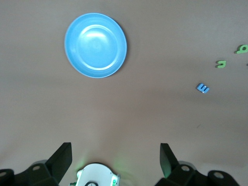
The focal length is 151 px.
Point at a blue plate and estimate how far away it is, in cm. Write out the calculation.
Location: (95, 45)
Endpoints: (95, 13), (95, 77)
Span in the image = 77 - 13 = 64 px
Physical span ~ 19.8 cm
Depth = focal length * physical span / span in the image = 151 * 19.8 / 64 = 46.7 cm
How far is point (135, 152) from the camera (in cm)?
64.2
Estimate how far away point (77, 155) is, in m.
0.671
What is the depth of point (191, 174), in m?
0.098
